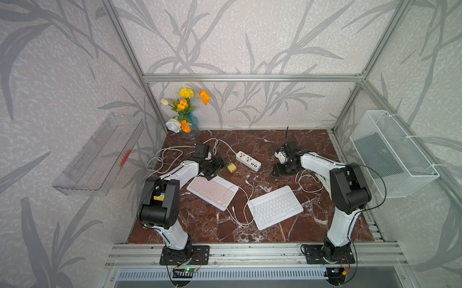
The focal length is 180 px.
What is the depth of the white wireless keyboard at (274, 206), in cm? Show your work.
True size ≈ 25.3 cm
Edge pixels: (252, 216), (297, 197)
Size in pixels = √((297 − 252)² + (216 − 197)²) = 49 px
Depth = focal length × true size / size in pixels = 180 × 25.3 / 49 = 92.9 cm
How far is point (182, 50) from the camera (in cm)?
87.5
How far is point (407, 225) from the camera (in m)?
0.73
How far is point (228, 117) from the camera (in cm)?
120.2
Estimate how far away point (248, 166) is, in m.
1.03
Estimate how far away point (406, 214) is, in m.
0.74
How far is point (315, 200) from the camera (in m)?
0.91
